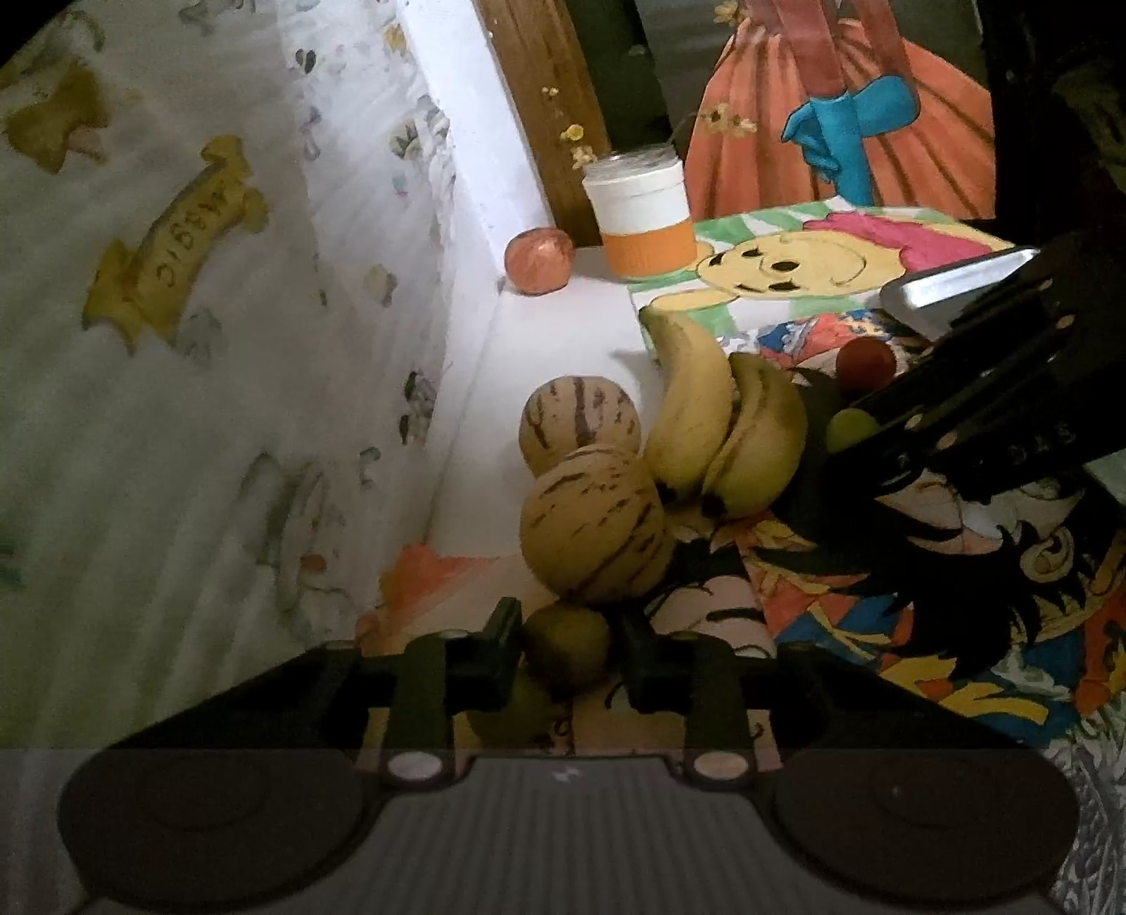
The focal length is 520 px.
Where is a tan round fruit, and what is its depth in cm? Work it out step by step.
Pixel: (572, 411)
Edge pixels: (518, 433), (634, 406)
Apparent size = √((634 − 518)² + (433 − 406)²) = 119 px
Actual size ≈ 4.9 cm
Distance from the camera = focal length × actual size ÷ apparent size = 520 × 4.9 ÷ 119 = 21.4 cm
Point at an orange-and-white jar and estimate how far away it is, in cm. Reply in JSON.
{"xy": [639, 198], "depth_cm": 36.2}
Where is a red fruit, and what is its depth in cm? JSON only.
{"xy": [865, 360], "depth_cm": 21.9}
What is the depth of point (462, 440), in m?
0.288
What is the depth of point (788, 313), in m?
0.310
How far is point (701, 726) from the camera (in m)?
0.070
